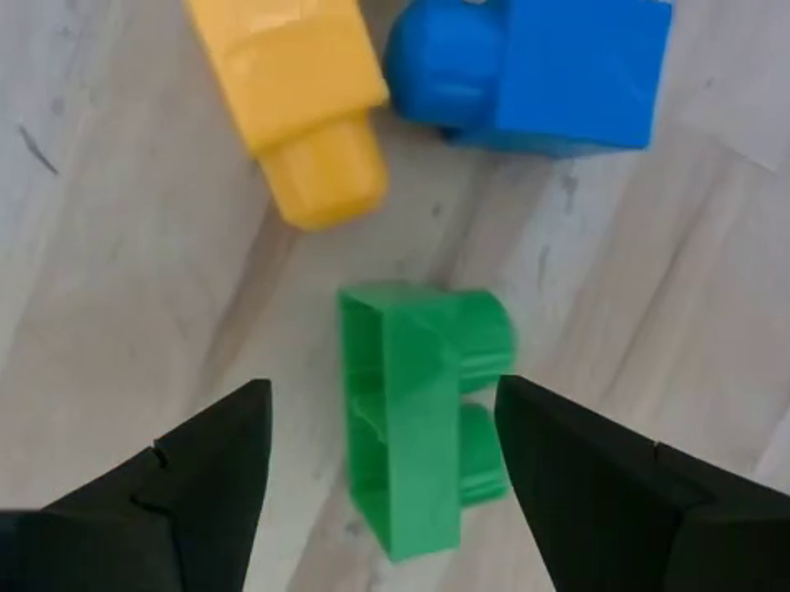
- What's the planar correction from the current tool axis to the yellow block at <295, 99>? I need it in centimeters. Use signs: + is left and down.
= (1.8, -5.7)
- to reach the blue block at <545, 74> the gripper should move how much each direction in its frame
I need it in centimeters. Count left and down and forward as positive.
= (-3.5, -6.2, 2.5)
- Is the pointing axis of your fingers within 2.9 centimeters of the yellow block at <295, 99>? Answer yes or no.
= No.
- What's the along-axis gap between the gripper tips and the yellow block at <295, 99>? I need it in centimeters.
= 1.5
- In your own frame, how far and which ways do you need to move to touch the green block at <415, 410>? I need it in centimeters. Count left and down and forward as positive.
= (-0.9, 1.0, 0.9)
